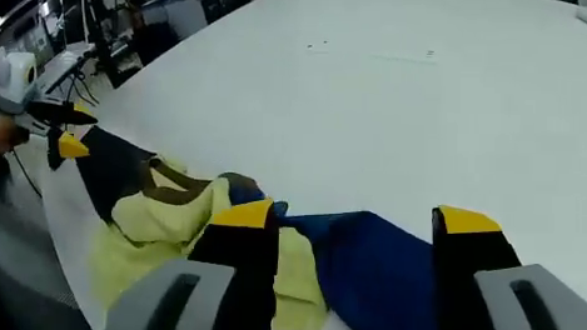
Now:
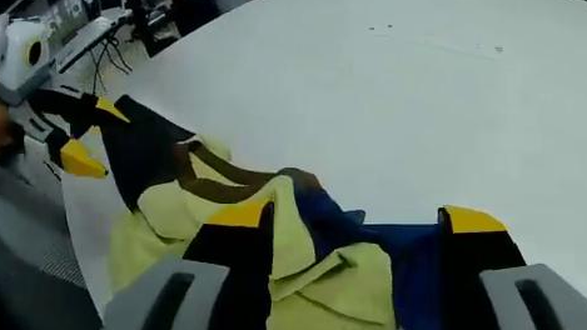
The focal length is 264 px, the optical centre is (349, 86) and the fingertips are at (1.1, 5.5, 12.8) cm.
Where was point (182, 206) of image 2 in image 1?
[146, 212]
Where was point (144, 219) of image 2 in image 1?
[118, 228]
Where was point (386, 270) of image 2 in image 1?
[308, 254]
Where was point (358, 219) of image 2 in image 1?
[281, 209]
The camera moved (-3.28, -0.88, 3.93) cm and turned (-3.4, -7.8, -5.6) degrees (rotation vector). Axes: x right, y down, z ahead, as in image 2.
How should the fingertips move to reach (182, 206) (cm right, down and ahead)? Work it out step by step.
Same point in image 1: (146, 212)
Lens distortion: too large to triangulate
Depth by eye ≈ 17.4 cm
Right of the camera ≈ -14.2 cm
Down from the camera ≈ 10.3 cm
From the fingertips = (right, down, depth) - fingertips = (-14.2, 10.3, 17.4) - (1.1, 5.5, 12.8) = (-15.3, 4.8, 4.6) cm
Would the fingertips close on that exact spot? no
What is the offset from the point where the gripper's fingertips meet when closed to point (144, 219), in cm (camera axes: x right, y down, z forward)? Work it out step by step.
Same point in image 1: (118, 228)
Lens distortion: too large to triangulate
Depth by eye ≈ 17.3 cm
Right of the camera ≈ -19.9 cm
Down from the camera ≈ 12.9 cm
From the fingertips = (right, down, depth) - fingertips = (-19.9, 12.9, 17.3) - (1.1, 5.5, 12.8) = (-21.0, 7.4, 4.5) cm
Would the fingertips close on that exact spot? no
